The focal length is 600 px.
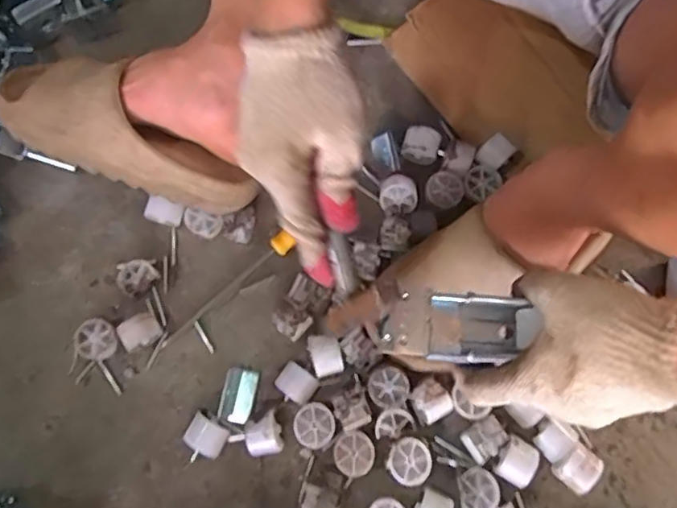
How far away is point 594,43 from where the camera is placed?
482 mm

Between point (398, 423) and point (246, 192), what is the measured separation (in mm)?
240

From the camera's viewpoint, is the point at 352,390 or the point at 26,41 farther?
the point at 26,41

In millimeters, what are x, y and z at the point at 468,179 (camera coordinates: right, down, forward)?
(123, -74, 574)

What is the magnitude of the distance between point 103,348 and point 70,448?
0.092m

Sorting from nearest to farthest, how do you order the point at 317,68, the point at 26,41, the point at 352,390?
the point at 317,68 < the point at 352,390 < the point at 26,41

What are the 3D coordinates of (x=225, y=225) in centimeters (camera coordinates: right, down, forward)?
(-10.6, -2.9, 56.2)

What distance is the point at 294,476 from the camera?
53.9 centimetres

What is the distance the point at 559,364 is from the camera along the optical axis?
363mm

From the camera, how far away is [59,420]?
0.550 metres

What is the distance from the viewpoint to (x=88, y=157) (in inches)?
20.78

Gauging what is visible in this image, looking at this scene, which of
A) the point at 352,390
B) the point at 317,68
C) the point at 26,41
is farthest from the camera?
the point at 26,41

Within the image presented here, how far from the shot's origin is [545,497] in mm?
537

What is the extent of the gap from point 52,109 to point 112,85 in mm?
60

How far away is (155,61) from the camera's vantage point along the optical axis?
1.639 feet

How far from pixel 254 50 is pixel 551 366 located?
260mm

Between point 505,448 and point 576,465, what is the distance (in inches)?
2.19

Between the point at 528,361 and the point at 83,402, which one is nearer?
the point at 528,361

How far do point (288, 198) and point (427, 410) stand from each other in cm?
24.8

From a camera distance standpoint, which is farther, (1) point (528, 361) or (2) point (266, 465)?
(2) point (266, 465)

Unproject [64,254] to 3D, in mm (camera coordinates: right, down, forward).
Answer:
(-265, -2, 580)

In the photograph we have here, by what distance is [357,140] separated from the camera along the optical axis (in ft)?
1.205

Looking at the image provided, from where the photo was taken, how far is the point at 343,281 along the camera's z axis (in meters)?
0.392
